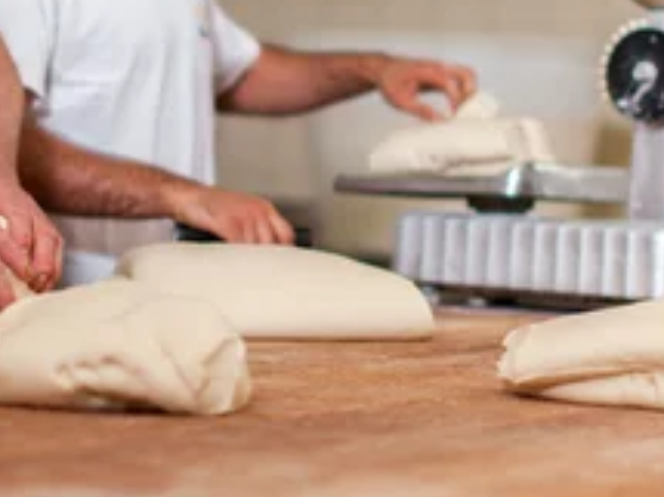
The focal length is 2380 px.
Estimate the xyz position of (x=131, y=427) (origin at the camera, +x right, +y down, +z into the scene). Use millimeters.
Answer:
(-128, 114, 1516)

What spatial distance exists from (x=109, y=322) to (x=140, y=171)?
1.37 meters

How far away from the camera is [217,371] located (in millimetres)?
1608

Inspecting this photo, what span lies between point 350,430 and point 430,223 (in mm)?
1467

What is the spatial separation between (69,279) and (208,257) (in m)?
0.44

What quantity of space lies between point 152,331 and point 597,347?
1.19 feet

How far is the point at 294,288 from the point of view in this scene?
2.37m

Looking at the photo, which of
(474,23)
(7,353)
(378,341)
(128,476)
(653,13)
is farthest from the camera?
(474,23)

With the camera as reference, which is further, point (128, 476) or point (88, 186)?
point (88, 186)

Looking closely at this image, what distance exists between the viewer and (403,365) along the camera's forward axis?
6.86ft

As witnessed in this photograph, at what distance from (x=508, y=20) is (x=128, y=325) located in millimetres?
4671

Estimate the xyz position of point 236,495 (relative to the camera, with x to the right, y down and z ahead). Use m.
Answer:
(-0.05, 0.13, 1.22)

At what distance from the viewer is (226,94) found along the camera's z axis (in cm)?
388

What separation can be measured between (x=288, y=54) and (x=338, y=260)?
135cm

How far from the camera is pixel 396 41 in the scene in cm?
578

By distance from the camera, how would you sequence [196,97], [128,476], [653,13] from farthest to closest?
[196,97] → [653,13] → [128,476]

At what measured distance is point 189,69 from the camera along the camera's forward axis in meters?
3.51

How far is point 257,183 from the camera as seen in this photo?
6.45m

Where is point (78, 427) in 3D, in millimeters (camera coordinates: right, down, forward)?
(-160, 114, 1506)

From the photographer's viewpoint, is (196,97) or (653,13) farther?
(196,97)

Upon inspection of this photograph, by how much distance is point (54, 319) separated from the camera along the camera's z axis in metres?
1.68

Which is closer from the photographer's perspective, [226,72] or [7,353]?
[7,353]

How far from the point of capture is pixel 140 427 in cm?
152
